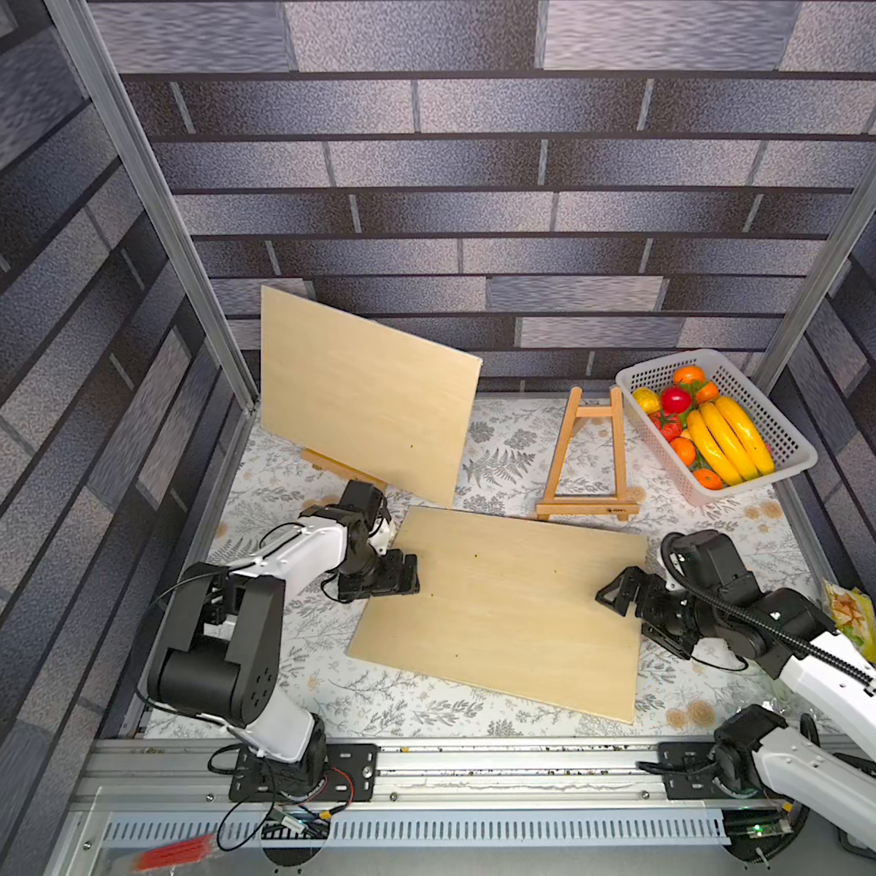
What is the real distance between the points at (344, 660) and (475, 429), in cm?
54.2
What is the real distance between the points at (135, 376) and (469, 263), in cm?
61.3
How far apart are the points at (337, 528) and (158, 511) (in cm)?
47.4
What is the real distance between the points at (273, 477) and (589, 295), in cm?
75.0
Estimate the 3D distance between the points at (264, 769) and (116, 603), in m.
0.356
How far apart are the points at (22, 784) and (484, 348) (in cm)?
100.4
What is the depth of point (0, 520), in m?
0.617
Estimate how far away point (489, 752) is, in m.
0.785
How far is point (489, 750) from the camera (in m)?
0.790
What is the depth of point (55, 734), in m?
0.702
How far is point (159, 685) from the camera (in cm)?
46.1
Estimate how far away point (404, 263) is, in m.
1.025
